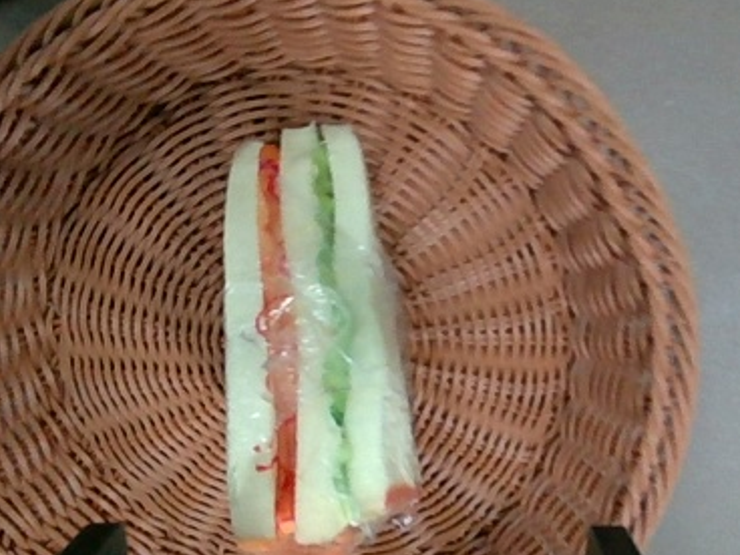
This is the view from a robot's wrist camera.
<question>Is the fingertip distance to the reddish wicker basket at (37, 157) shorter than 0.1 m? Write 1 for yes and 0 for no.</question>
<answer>0</answer>
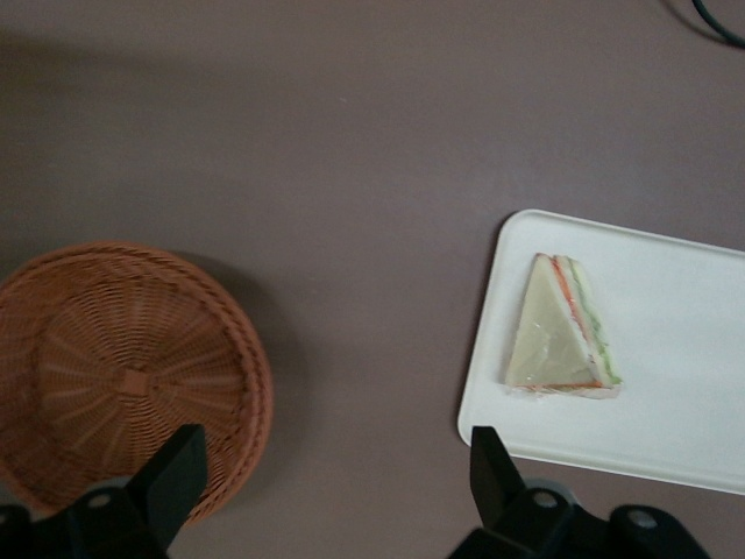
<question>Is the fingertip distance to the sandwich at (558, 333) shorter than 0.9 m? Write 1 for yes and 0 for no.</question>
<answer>1</answer>
